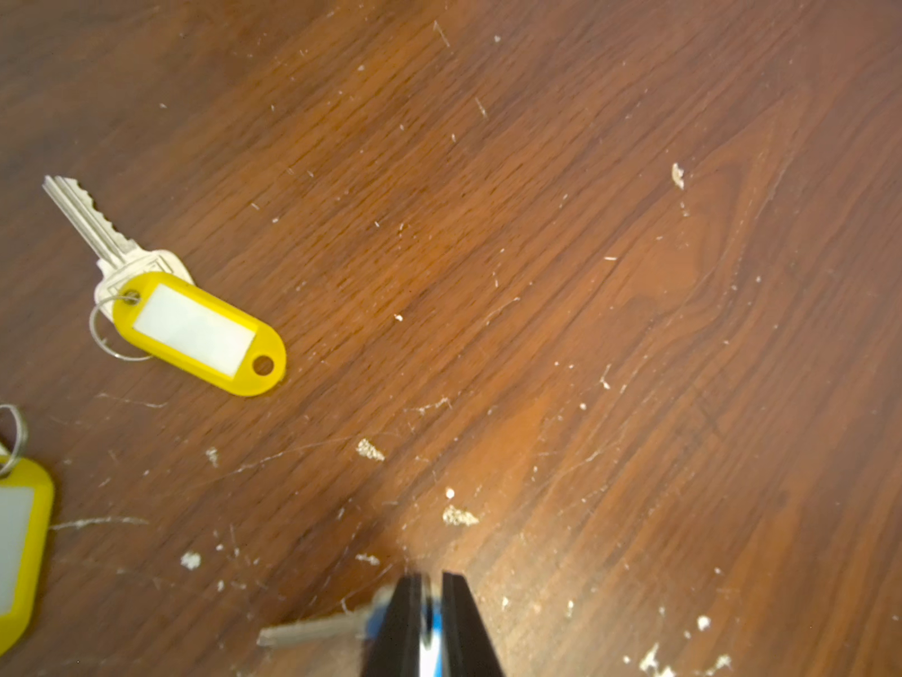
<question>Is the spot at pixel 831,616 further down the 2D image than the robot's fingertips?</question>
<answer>Yes.</answer>
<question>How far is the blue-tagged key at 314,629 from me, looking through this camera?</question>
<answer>Approximately 11 cm.</answer>
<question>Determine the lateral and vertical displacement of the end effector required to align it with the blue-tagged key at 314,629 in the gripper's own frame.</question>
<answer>3 cm left and 3 cm down to line up with the blue-tagged key at 314,629.</answer>
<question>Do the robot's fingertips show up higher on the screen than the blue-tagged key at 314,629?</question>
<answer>Yes.</answer>
